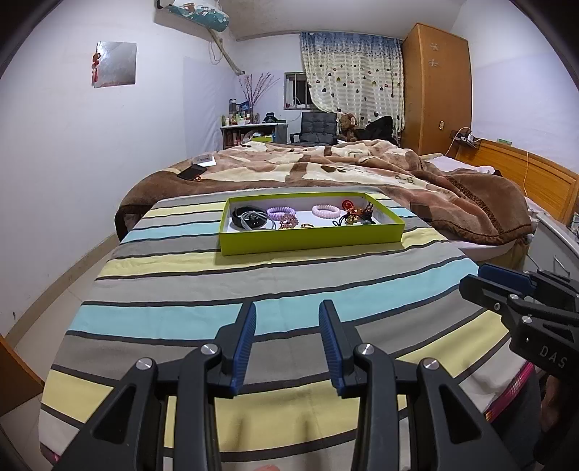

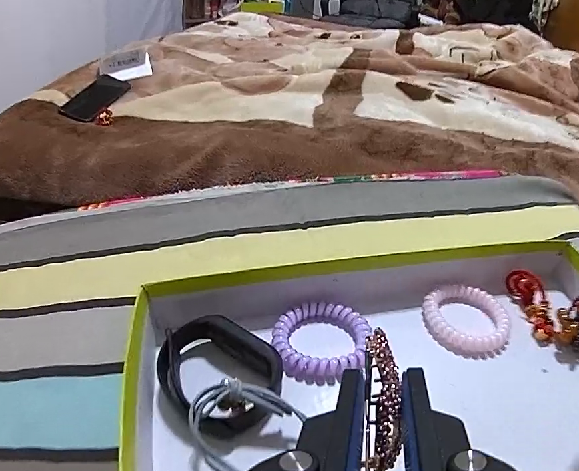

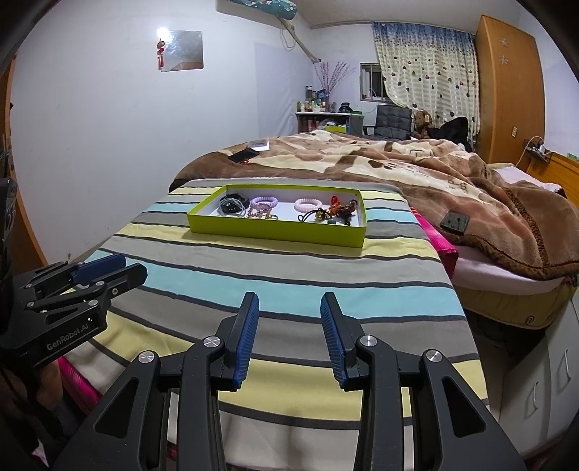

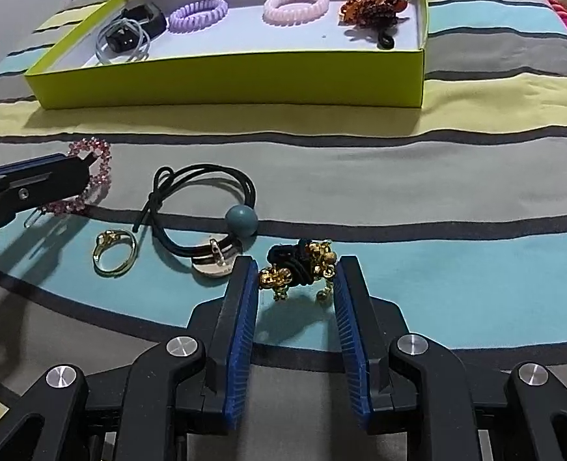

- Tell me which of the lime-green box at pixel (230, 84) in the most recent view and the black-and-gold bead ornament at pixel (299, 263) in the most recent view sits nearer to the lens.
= black-and-gold bead ornament
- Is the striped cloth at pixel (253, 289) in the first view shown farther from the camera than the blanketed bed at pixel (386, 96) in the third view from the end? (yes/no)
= No
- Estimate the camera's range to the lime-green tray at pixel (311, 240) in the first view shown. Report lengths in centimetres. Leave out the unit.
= 30.0
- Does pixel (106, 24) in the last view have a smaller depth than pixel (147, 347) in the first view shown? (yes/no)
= No
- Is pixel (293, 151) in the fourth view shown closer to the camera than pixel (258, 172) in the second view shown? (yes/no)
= Yes
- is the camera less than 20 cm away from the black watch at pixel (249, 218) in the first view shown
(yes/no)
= No
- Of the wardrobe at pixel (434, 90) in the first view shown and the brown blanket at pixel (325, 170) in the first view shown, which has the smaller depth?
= brown blanket
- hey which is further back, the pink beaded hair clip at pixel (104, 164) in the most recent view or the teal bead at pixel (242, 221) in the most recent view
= pink beaded hair clip
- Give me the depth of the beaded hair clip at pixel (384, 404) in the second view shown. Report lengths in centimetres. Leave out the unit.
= 11.2
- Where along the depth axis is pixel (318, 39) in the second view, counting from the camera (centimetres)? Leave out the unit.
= 118.9
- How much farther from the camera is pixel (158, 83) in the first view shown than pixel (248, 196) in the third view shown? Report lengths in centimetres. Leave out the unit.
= 80.1
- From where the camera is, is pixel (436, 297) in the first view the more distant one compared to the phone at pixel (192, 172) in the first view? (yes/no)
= No
